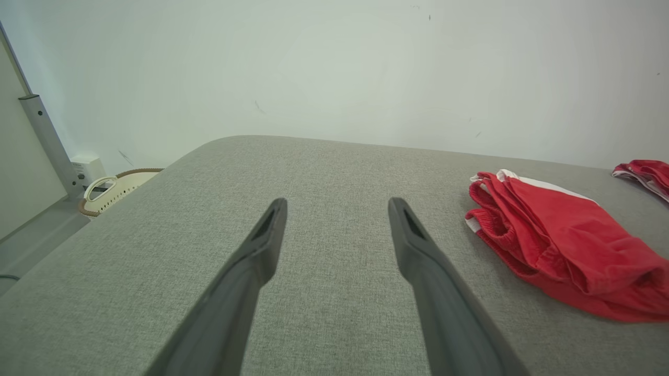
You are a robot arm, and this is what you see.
What's the range from the camera to the spot at pixel column 77, row 136?
A) 311.9 centimetres
B) 69.5 centimetres
C) 147.2 centimetres
D) 32.8 centimetres
Answer: B)
What's the range from the camera to the garment at column 554, row 235?
A) 14.0 centimetres
B) 20.7 centimetres
Answer: B)
What's the range from the camera to the spot at pixel column 153, row 37?
A) 56.1 centimetres
B) 121.1 centimetres
Answer: A)
What's the range from the camera to the spot at pixel column 261, row 104?
A) 29.3 centimetres
B) 61.0 centimetres
Answer: B)
What's the range from the camera to the spot at pixel column 298, row 24?
A) 134.3 centimetres
B) 52.8 centimetres
C) 84.2 centimetres
D) 33.1 centimetres
Answer: B)
